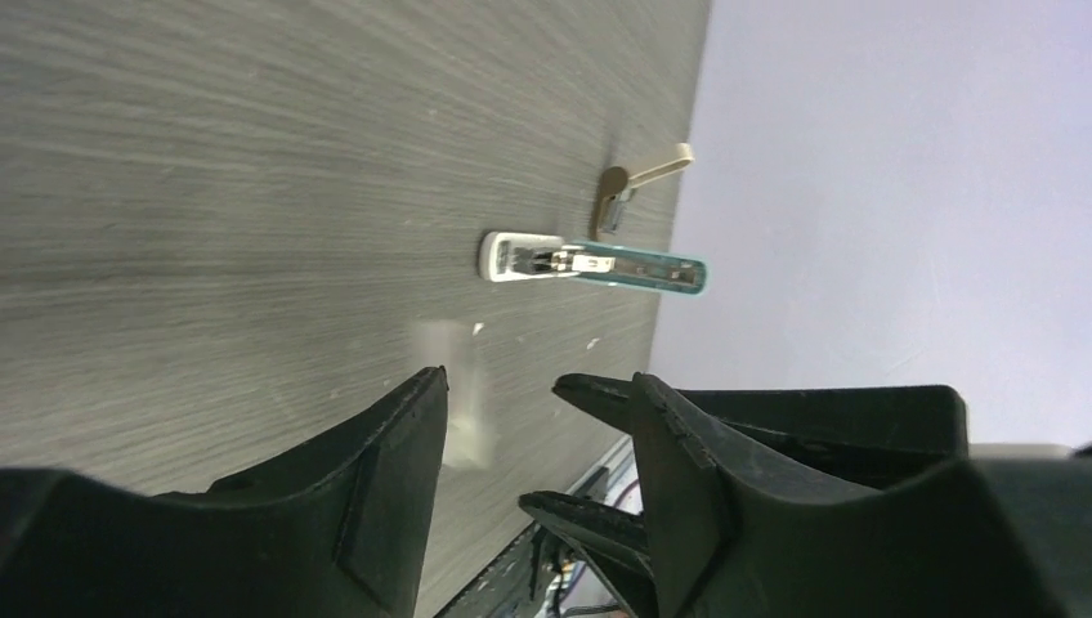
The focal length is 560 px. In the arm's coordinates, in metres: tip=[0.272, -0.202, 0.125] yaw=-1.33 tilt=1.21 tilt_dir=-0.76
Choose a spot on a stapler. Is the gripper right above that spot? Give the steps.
Stapler: at (593, 262)
Spot straight below the gripper: (246, 320)
Error right in the image ≈ 0.238 m
Error up in the image ≈ -0.031 m, after correcting for the viewing angle (in raw pixels, the point is above the landing spot)
Image right, in the arm's axes = (cos(yaw), sin(yaw)) = (cos(-1.33), sin(-1.33)) = (0.238, -0.971)
Image up, in the arm's axes = (-sin(yaw), cos(yaw)) = (0.971, 0.238)
Move = error right · image right + error up · image up = 0.238 · (0.238, -0.971) + (-0.031) · (0.971, 0.238) = (0.027, -0.238) m
Target = tip + move = (0.272, -0.202) + (0.027, -0.238) = (0.299, -0.440) m
Length of the move = √(0.027² + (-0.238)²) = 0.240 m
Lined up (within 0.02 m)? 0.240 ≥ 0.02, so no
